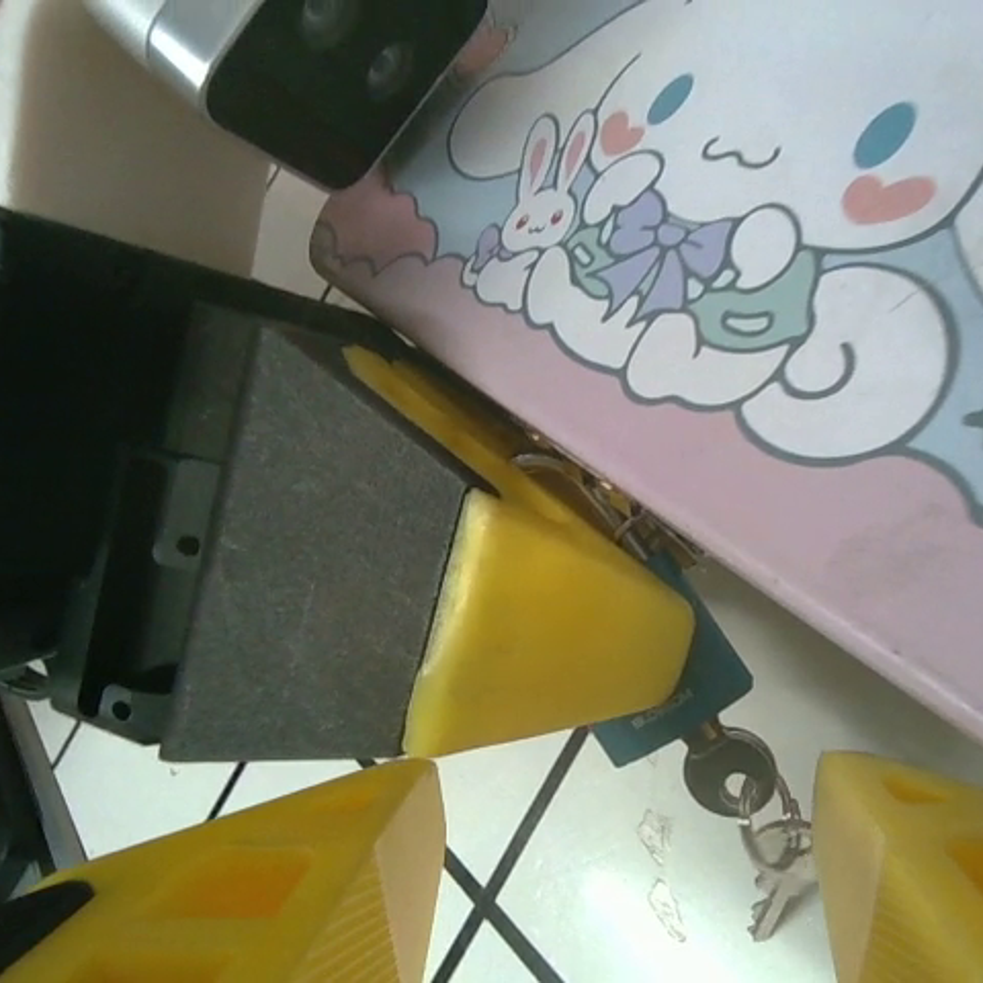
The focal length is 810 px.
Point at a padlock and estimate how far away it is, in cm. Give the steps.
Position in the image: (676, 666)
Opposite edges: (224, 758), (356, 314)
Size in pixels = √((356 − 224)² + (758 − 314)²) = 463 px
True size ≈ 7.1 cm
Distance = focal length × true size / size in pixels = 810 × 7.1 / 463 = 12.4 cm
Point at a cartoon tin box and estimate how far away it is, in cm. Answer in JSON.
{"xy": [938, 369], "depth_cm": 7.9}
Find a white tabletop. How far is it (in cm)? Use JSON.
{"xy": [570, 922], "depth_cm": 16.3}
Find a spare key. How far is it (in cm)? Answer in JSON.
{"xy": [779, 895], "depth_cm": 14.2}
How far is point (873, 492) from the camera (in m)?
0.08
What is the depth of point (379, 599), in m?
0.10
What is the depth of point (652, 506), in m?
0.09
